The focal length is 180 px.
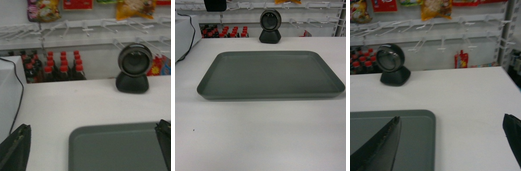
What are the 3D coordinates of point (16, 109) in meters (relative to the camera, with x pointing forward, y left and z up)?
(0.440, 0.178, -0.063)

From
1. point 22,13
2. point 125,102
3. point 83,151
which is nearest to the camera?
point 83,151

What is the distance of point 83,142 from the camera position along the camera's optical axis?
0.356 metres

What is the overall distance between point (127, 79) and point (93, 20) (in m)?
0.528

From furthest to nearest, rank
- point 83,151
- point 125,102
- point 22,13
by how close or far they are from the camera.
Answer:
point 22,13 > point 125,102 > point 83,151

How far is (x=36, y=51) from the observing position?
98.9 centimetres

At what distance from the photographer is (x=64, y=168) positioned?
0.310 m

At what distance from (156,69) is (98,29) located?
37.7cm

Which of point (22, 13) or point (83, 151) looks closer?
point (83, 151)

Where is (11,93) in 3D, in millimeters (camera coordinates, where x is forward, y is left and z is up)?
(410, 178, -19)

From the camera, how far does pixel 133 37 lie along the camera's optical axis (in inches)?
39.14

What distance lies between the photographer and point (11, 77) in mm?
417

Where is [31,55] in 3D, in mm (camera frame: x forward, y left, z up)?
(907, 285, 161)

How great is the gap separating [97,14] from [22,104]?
65.6 cm

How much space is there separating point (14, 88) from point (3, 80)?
5.8 cm

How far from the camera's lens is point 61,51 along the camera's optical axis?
3.288 ft

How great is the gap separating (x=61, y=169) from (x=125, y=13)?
0.826m

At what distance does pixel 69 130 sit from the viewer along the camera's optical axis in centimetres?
39.5

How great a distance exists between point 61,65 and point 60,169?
1.889 ft

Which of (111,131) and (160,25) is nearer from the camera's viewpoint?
(111,131)

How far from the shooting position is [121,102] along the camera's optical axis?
486 millimetres

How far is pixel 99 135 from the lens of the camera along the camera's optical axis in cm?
37.1

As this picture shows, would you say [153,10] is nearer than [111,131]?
No
